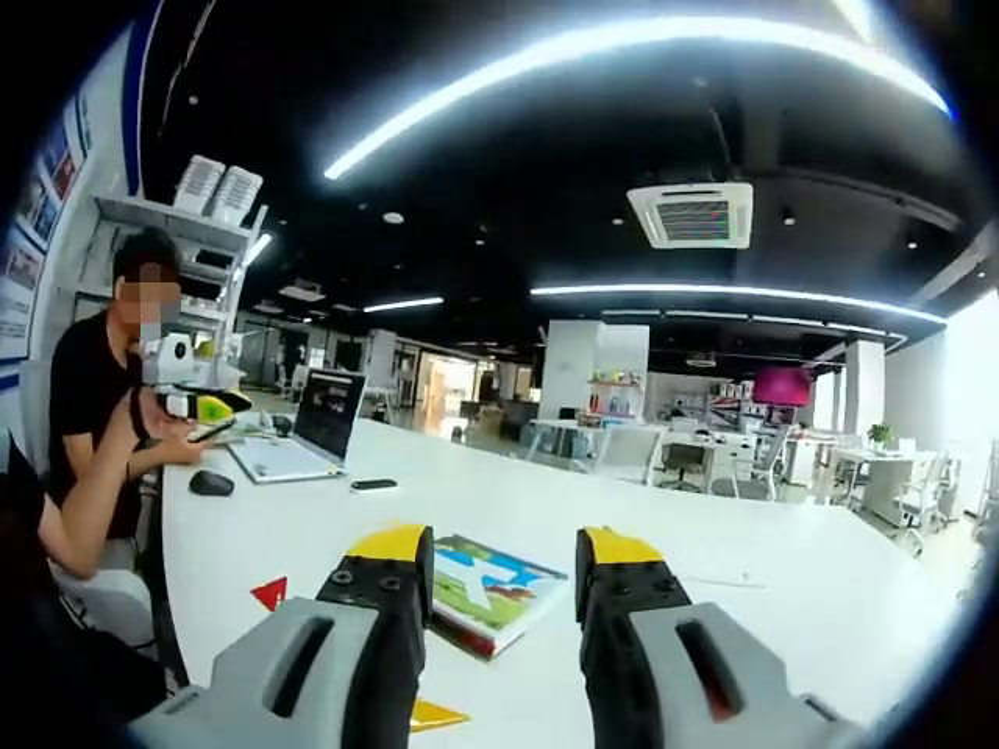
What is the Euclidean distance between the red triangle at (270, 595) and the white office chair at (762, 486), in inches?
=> Approx. 112.6 inches
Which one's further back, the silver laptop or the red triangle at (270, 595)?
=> The silver laptop
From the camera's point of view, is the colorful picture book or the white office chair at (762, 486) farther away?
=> The white office chair
